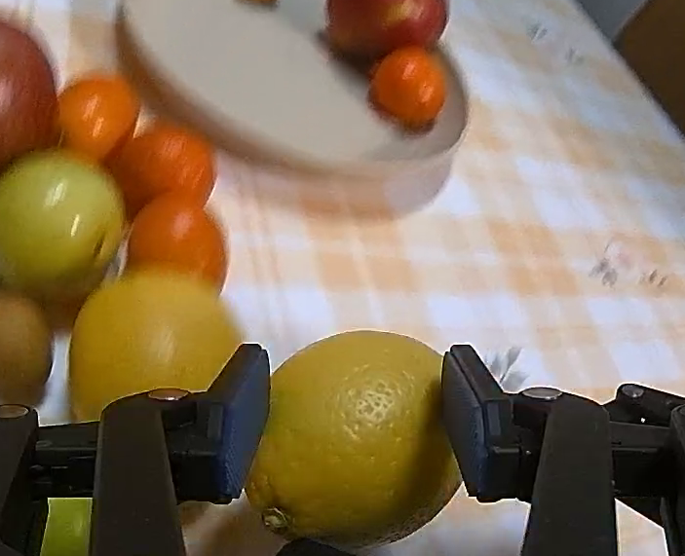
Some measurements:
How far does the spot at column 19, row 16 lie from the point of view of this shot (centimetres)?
30.4 cm
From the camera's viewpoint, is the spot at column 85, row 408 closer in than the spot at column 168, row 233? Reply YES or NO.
YES
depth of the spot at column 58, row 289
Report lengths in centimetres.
21.4 cm
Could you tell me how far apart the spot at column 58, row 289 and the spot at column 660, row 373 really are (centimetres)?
30.2 cm
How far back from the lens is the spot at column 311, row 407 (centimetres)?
15.1 cm
